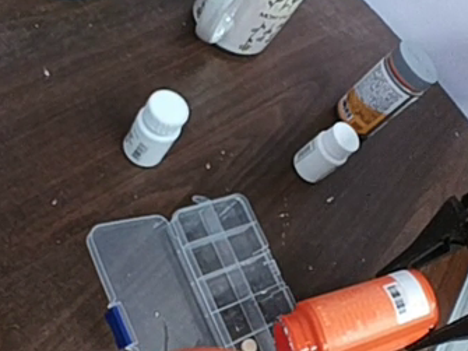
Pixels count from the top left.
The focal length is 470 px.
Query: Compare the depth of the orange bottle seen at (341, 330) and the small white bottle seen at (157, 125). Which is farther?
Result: small white bottle
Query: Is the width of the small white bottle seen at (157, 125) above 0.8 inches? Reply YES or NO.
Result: YES
